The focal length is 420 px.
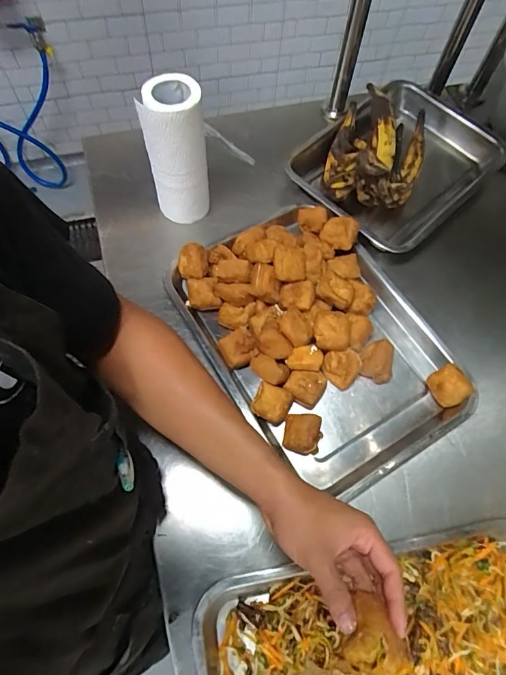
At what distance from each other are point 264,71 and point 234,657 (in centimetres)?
205.9

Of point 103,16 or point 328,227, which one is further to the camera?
point 103,16

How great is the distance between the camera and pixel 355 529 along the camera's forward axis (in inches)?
14.29

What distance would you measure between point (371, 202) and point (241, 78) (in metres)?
1.528

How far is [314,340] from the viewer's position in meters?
0.580

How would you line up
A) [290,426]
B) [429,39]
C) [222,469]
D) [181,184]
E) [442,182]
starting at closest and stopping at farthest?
[222,469], [290,426], [181,184], [442,182], [429,39]

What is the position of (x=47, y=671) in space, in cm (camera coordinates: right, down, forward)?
(-13.5, 21.9, 27.8)

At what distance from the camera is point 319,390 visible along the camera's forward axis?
571 millimetres

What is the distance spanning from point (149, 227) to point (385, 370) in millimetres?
464

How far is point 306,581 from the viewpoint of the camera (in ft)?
1.597

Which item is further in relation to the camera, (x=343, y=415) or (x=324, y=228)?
(x=324, y=228)

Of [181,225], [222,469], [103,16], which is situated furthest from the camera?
[103,16]

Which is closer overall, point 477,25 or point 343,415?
point 343,415

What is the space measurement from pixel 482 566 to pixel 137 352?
0.474 meters

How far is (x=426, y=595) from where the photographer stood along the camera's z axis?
48.4 centimetres

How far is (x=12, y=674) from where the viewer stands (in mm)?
250

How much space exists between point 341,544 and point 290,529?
4.4 cm

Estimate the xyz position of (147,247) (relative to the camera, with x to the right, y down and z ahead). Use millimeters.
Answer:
(-183, -156, 736)

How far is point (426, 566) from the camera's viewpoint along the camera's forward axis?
0.506 metres

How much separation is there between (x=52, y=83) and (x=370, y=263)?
1630mm

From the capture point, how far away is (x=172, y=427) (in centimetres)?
41.6

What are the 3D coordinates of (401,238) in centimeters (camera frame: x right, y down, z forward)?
(25.0, -16.6, 71.1)

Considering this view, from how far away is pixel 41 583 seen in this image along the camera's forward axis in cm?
27.2
